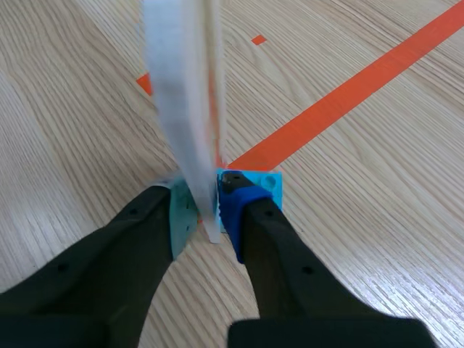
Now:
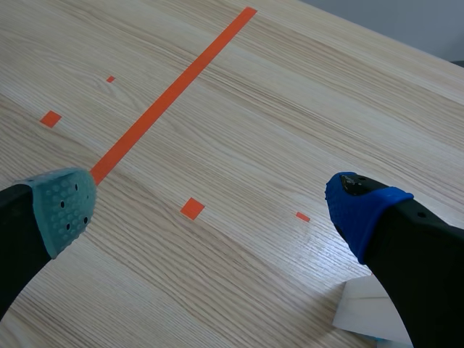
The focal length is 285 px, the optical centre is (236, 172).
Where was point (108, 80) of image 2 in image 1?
[254, 40]
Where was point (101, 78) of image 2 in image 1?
[244, 35]
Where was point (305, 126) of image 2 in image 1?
out of view
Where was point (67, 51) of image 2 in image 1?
out of view
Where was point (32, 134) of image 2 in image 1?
[119, 99]
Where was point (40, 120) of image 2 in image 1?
[137, 80]
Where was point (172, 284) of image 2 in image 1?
out of view
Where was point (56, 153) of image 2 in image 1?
[145, 141]
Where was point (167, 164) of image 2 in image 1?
[335, 224]
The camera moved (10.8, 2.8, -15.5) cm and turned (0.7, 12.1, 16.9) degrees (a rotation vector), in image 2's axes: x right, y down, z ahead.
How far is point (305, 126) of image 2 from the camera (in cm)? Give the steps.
In image 1: out of view, so can't triangulate
Depth: about 36.0 cm
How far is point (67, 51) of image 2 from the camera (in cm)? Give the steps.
In image 1: out of view, so can't triangulate
Depth: about 39.5 cm
